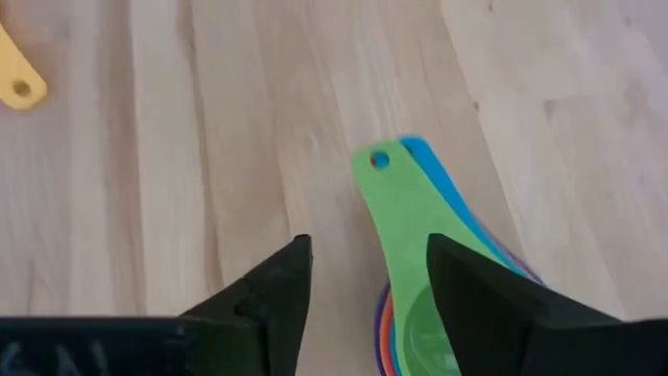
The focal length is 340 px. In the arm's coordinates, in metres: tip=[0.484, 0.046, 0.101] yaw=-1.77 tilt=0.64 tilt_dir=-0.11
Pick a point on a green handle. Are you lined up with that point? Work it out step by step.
Green handle: pixel (402, 226)
Spot straight below the gripper: (364, 266)
Offset right in the image ~ 0.017 m
Offset up in the image ~ 0.014 m
Image right, in the arm's axes = (cos(yaw), sin(yaw)) = (cos(-1.77), sin(-1.77)) = (-0.198, -0.980)
Image up, in the arm's axes = (-sin(yaw), cos(yaw)) = (0.980, -0.198)
Move = offset right * image right + offset up * image up = 0.017 * (-0.198, -0.980) + 0.014 * (0.980, -0.198) = (0.010, -0.019) m
Goal = tip + move = (0.484, 0.046) + (0.010, -0.019) = (0.494, 0.027) m
Length of the move = sqrt(0.010**2 + (-0.019)**2) = 0.021 m
Lined up (within 0.02 m)? 0.021 >= 0.02, so no
